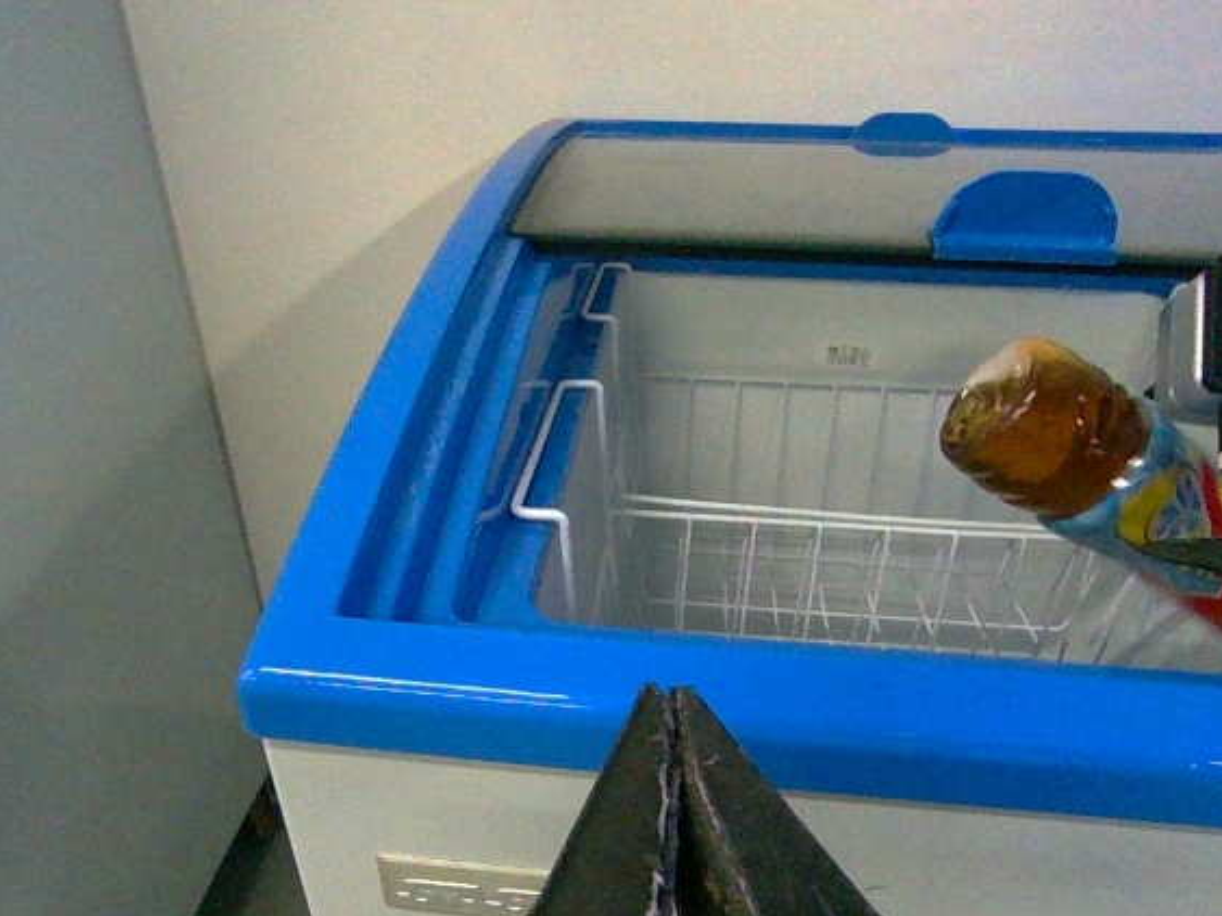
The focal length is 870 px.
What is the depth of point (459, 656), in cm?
22.0
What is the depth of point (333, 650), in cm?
22.3
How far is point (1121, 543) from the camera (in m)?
0.335
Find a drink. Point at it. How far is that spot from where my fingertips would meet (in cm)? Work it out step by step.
Where the fingertips would meet: pixel (662, 716), depth: about 10.2 cm
Drink: pixel (1055, 439), depth: about 32.5 cm
Forward = object depth - fingertip depth = 32.5 - 10.2 = 22.3 cm
Right of the fingertips: about 16.8 cm
Down from the fingertips: about -5.7 cm
Straight-line distance = sqrt(forward^2 + right^2 + down^2) = sqrt(22.3^2 + 16.8^2 + (-5.7)^2) = 28.5 cm
